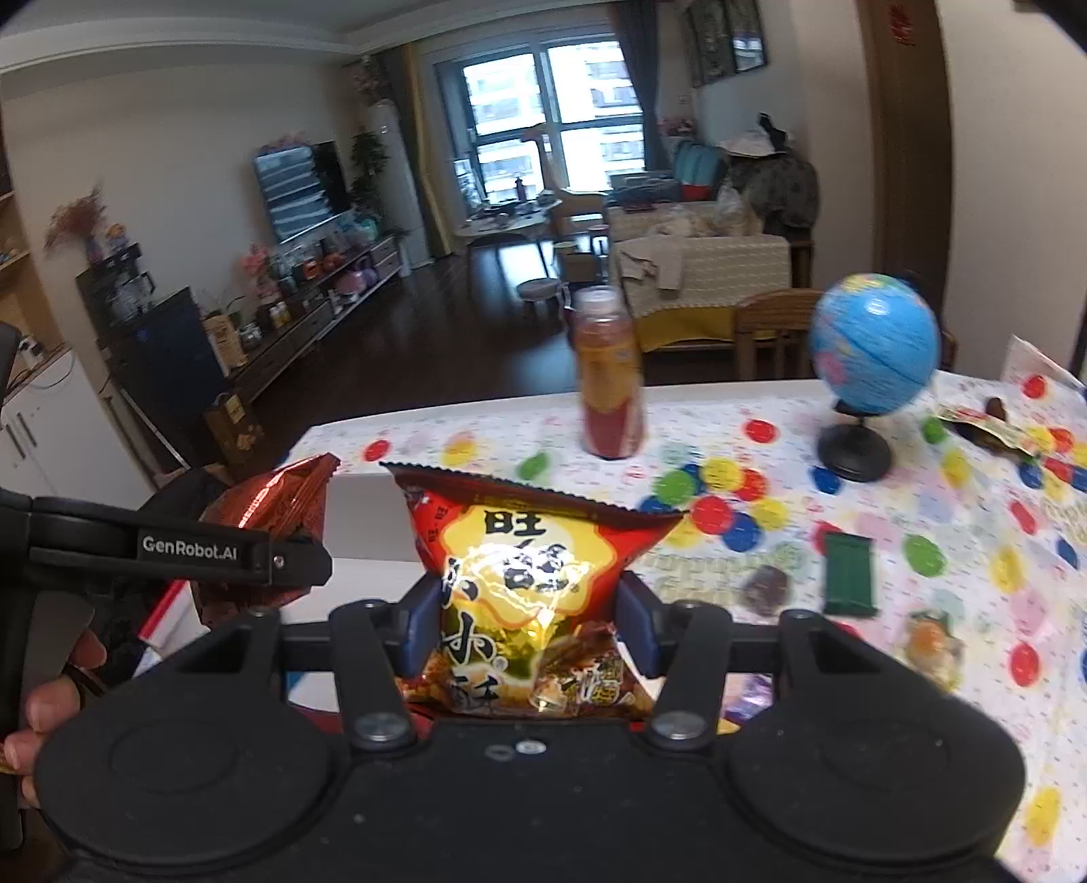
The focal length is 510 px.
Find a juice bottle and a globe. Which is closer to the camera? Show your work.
Juice bottle: at (607, 374), depth ≈ 50.8 cm
Globe: at (872, 346), depth ≈ 36.7 cm
Comparison: 36.7 < 50.8
Closer to the camera: globe
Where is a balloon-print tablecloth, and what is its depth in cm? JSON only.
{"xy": [952, 502], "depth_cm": 39.5}
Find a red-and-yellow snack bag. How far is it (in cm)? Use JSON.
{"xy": [530, 578], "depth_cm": 13.6}
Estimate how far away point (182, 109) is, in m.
1.922
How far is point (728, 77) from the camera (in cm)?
224.1
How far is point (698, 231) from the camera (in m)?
2.000
